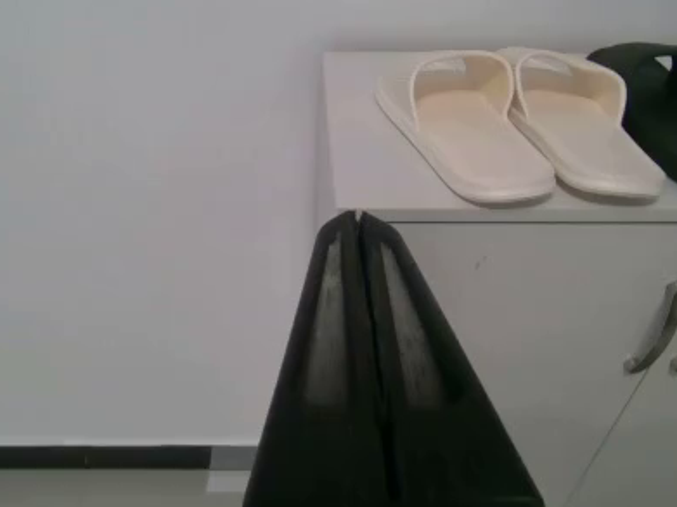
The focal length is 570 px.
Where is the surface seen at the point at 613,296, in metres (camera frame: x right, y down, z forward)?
(0.169, 0.027, 0.352)

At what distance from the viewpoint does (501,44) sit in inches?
19.98

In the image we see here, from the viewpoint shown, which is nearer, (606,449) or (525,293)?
(525,293)

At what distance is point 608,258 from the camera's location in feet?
1.09

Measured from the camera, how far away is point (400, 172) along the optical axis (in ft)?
1.06

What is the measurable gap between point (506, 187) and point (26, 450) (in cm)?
77.8

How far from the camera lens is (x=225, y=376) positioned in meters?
0.72

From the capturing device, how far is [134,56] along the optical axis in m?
0.48

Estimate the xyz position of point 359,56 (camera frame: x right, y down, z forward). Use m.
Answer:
(0.016, -0.164, 0.469)

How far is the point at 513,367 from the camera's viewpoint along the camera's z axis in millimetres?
386

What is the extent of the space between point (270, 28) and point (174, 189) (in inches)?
7.23

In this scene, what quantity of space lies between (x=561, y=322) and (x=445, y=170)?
0.13m

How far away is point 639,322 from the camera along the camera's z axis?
369 mm

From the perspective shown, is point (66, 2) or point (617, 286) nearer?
point (617, 286)

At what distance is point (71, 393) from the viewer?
2.356 ft

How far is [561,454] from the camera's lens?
0.47 m

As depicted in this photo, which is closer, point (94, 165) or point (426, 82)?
point (426, 82)

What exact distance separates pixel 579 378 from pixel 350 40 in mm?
328

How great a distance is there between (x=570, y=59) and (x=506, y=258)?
14.6cm

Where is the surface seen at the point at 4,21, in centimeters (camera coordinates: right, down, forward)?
(-27.7, -19.2, 44.9)

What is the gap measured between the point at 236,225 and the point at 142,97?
15.7cm
